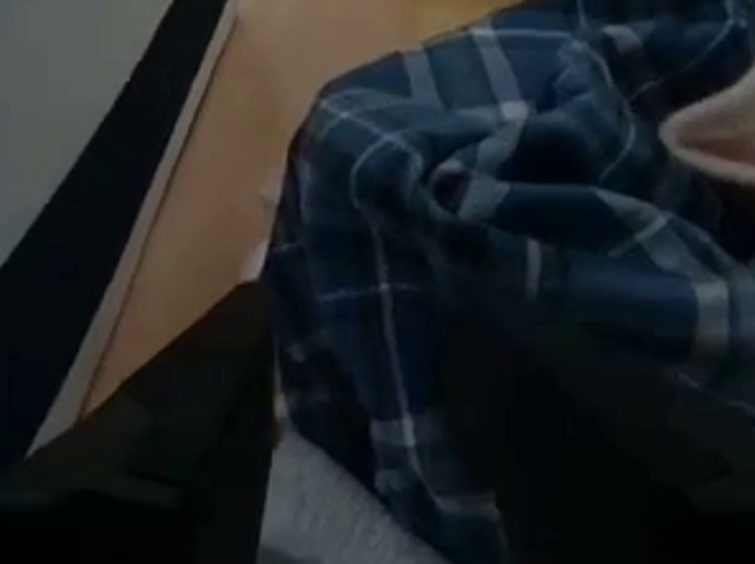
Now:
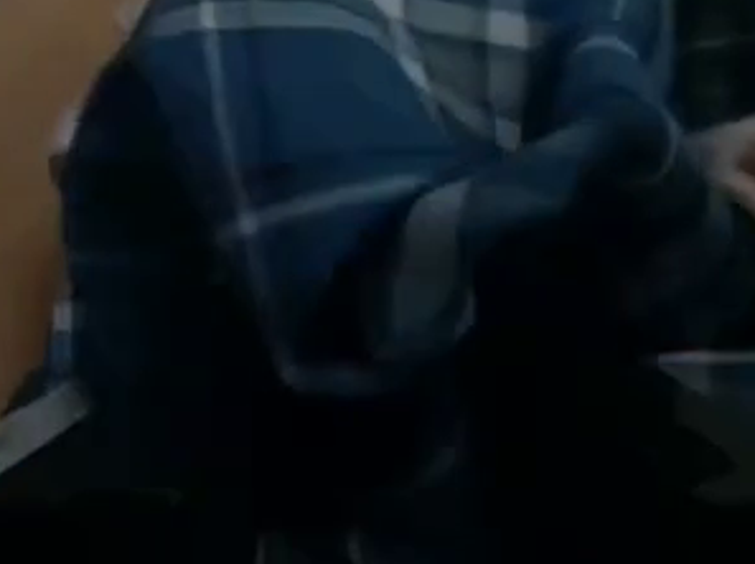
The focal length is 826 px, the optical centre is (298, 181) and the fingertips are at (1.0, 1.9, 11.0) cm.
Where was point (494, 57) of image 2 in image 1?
[508, 124]
